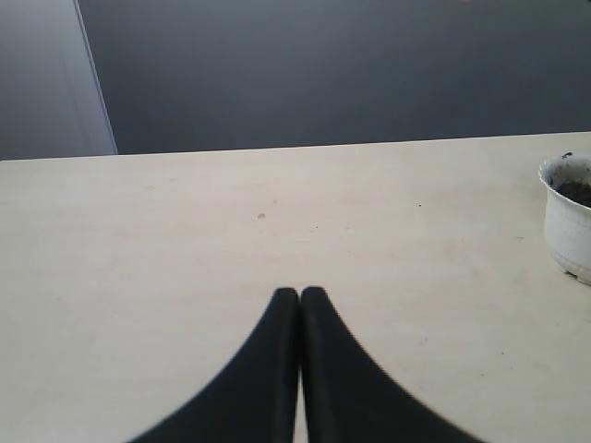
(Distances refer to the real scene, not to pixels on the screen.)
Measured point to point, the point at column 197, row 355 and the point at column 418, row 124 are 78.9 centimeters apart.
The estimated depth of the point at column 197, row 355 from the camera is 36.2 centimeters.
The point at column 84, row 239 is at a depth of 51.6 centimeters.
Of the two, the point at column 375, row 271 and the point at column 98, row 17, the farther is the point at column 98, row 17.
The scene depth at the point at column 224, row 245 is 49.2 centimeters.
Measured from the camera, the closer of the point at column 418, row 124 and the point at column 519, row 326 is the point at column 519, row 326.
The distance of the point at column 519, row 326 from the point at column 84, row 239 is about 44.7 centimeters.
